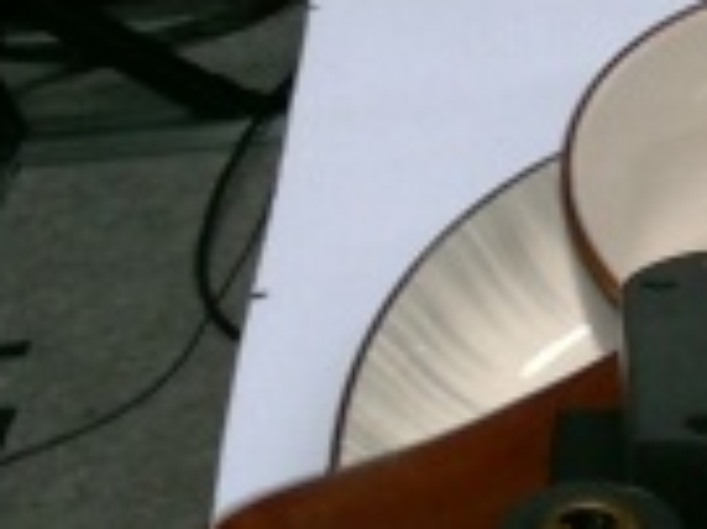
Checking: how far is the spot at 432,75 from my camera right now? 0.323 meters.
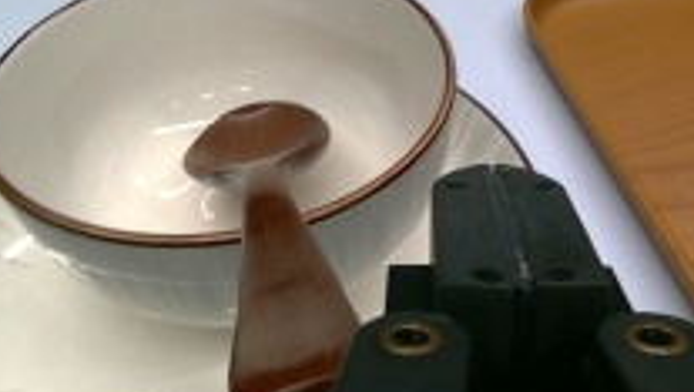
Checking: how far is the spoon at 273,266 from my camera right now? 0.121 meters.
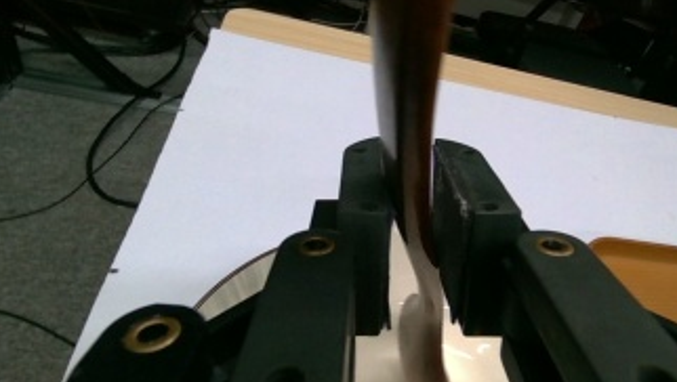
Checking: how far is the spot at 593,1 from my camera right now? 1.007 meters.
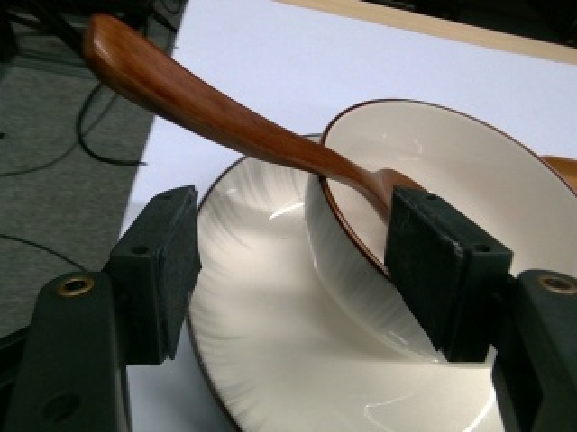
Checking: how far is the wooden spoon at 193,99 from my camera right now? 0.089 meters.
